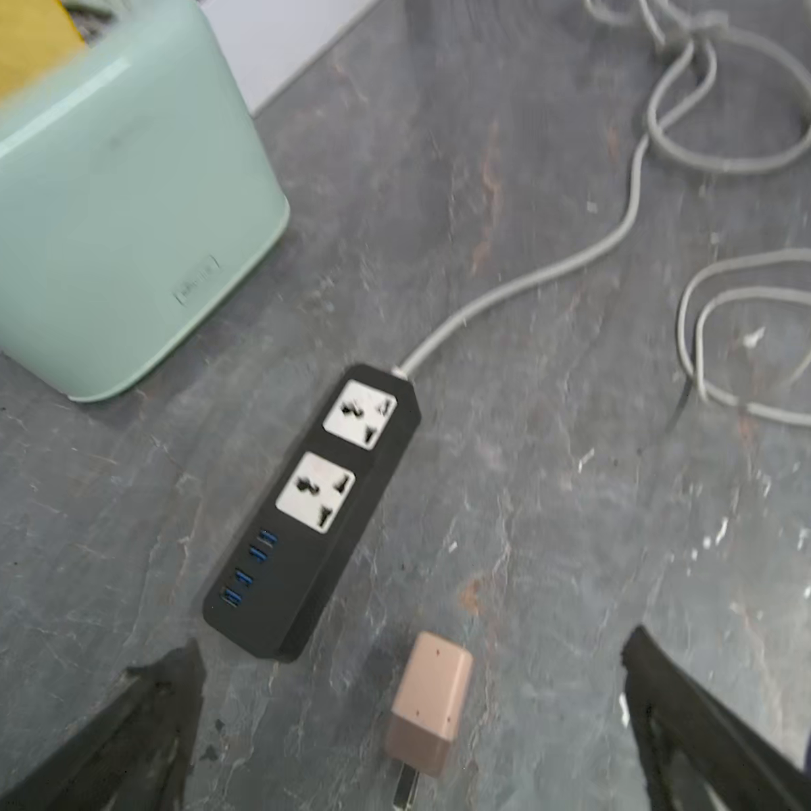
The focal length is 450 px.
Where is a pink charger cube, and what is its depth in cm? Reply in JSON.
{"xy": [430, 702], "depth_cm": 18.7}
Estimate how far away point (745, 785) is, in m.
0.061
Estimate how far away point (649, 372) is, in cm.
28.6
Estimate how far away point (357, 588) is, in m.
0.251
